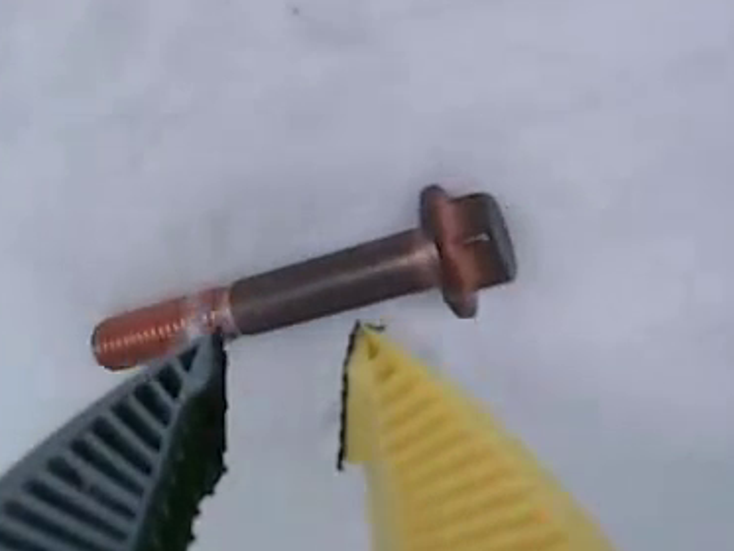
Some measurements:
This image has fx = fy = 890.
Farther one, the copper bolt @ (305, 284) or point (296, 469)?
Point (296, 469), it's more distant.
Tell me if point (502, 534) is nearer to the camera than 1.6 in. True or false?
false
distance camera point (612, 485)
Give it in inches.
Maybe 7 in.
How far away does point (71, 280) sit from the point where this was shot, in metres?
About 0.16 m from the camera.
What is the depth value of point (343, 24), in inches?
It's roughly 5 in from the lens.
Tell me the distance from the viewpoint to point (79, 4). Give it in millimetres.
It's 137 mm away.
